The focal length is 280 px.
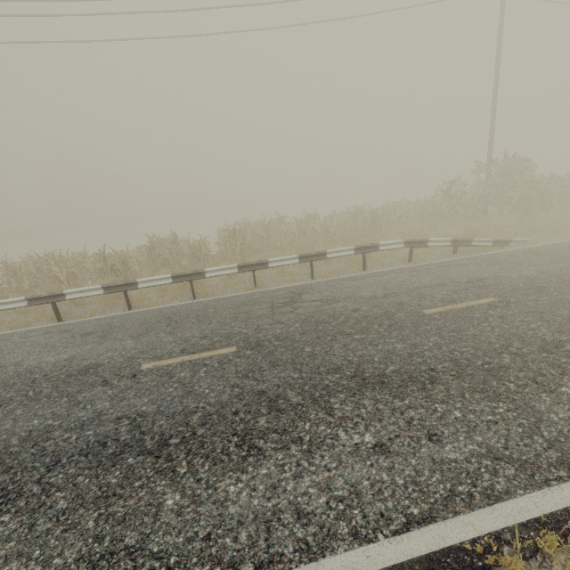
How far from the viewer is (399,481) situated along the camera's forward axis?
115 inches

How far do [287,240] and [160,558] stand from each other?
1297 cm

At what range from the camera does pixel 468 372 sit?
4.28 meters

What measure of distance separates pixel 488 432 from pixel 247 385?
3.21 meters

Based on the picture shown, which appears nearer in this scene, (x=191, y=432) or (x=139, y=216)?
(x=191, y=432)

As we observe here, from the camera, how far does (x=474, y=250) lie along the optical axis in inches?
452

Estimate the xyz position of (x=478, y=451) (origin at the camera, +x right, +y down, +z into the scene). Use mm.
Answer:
(2133, 1829, 3139)

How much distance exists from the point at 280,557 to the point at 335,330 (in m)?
3.82

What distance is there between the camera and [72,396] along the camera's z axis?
15.4 feet

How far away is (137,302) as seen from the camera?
955 cm

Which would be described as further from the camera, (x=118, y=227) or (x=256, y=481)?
(x=118, y=227)

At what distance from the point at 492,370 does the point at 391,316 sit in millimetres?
2144

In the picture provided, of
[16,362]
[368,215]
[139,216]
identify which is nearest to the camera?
[16,362]

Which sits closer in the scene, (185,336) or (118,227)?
(185,336)

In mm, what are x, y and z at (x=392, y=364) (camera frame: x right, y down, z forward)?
(1740, 1292, 4621)

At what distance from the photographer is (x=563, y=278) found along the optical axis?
23.5ft

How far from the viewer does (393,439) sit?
3.37 m

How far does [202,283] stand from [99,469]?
26.0ft

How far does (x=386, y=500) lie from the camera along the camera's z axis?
109 inches

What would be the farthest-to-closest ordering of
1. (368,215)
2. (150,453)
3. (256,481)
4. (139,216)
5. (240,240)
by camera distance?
(139,216), (368,215), (240,240), (150,453), (256,481)

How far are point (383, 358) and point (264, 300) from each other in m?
4.04

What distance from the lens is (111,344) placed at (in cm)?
638
